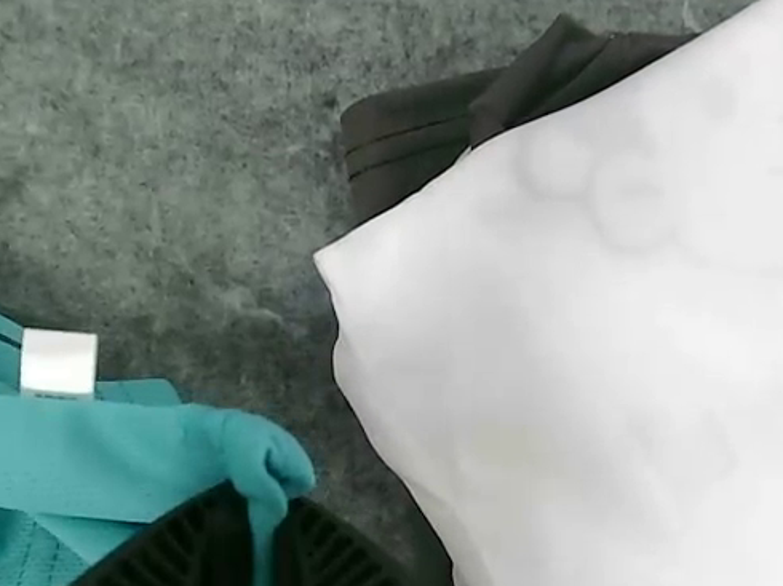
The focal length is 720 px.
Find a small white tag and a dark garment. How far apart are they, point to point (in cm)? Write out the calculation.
Small white tag: pixel (59, 360), depth ≈ 16.3 cm
Dark garment: pixel (405, 136), depth ≈ 19.9 cm
Gap across the image ≈ 10.4 cm
Depth gap = 19.9 - 16.3 = 3.6 cm
Straight-line distance = sqrt(gap across the image^2 + depth gap^2) = sqrt(10.4^2 + 3.6^2) = 11.0 cm
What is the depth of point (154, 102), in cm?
19.8
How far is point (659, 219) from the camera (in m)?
0.17
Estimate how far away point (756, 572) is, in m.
0.17
